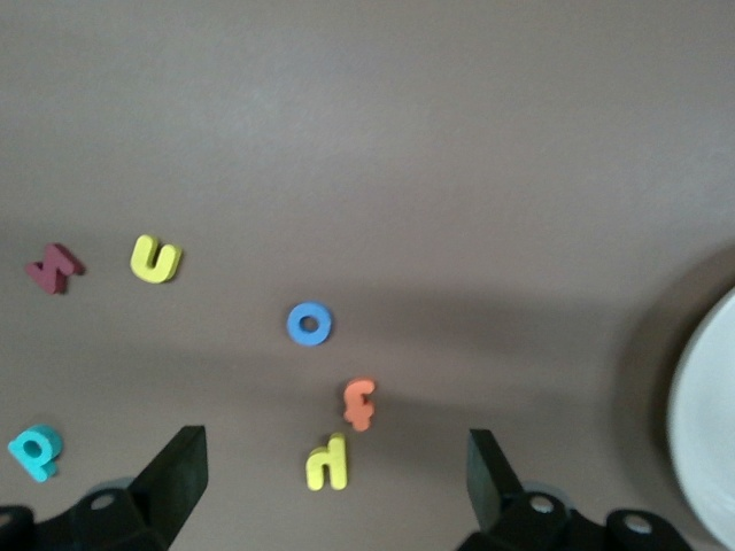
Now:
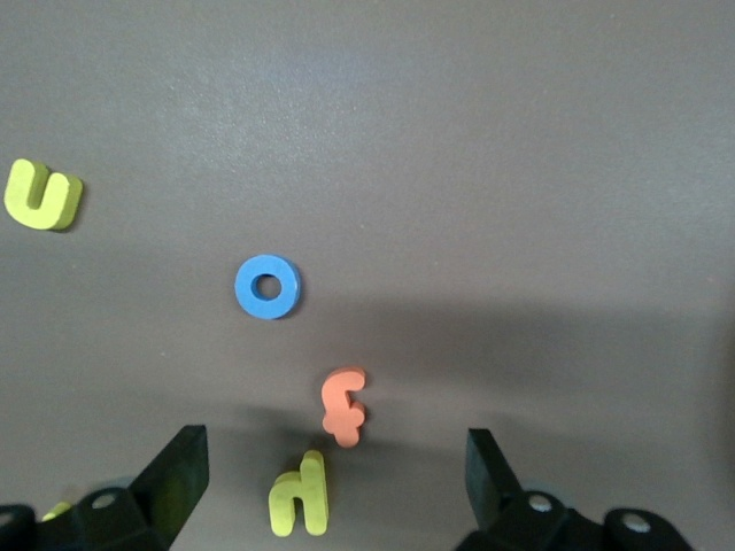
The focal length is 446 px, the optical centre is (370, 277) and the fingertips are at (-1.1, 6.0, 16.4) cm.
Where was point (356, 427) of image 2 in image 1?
[368, 417]
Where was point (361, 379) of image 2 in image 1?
[371, 386]
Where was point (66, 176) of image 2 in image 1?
[173, 246]
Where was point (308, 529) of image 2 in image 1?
[333, 486]
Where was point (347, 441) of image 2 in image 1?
[361, 426]
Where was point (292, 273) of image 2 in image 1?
[327, 315]
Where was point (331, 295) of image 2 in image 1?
[353, 329]
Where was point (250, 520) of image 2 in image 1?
[293, 480]
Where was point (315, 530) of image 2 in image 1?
[338, 486]
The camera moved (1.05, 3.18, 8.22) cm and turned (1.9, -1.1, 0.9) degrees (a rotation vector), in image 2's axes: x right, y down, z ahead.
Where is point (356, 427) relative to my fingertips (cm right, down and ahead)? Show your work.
Match in image 1: (368, 417)
Lens distortion: small
Corrected for the turn = (368, 417) rotated by (-1.9, 1.1, -0.9) degrees = (379, 433)
Parallax in x = 379 - 356 = 23 px
Pixels from centre = 379 - 370 = 9 px
Depth = (focal length · move right - pixels from centre · move ahead) / parallax = (446 · 1.05 - 9 · 8.22) / 23 = (468.3 - 73.98) / 23 = 394.32 / 23 = 17.1 cm
Right of the camera = (x - centre x) · depth / focal length = (356 - 370) · 17.1 / 446 = -0.5 cm
Down from the camera = (y - centre y) · depth / focal length = (427 - 277) · 17.1 / 446 = 5.8 cm
From the fingertips = (right, down, depth) - fingertips = (-0.5, 5.8, 17.1) - (-1.1, 6.0, 16.4) = (0.6, -0.2, 0.7) cm
Would closing now pinch that exact spot? maybe
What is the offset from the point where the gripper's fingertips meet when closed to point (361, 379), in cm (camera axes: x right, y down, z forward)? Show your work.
Match in image 1: (371, 386)
Lens distortion: small
Corrected for the turn = (371, 386) rotated by (-1.9, 1.1, -0.9) degrees = (381, 402)
Parallax in y = 402 - 379 = 23 px
Pixels from centre = 402 - 277 = 125 px
Depth = (focal length · move down - pixels from centre · move ahead) / parallax = (446 · 3.18 - 125 · 8.22) / 23 = (1418.28 - 1027.5) / 23 = 390.78 / 23 = 17.0 cm
Right of the camera = (x - centre x) · depth / focal length = (361 - 370) · 17.0 / 446 = -0.3 cm
Down from the camera = (y - centre y) · depth / focal length = (379 - 277) · 17.0 / 446 = 3.9 cm
From the fingertips = (right, down, depth) - fingertips = (-0.3, 3.9, 17.0) - (-1.1, 6.0, 16.4) = (0.8, -2.1, 0.6) cm
Would closing now pinch that exact spot? no
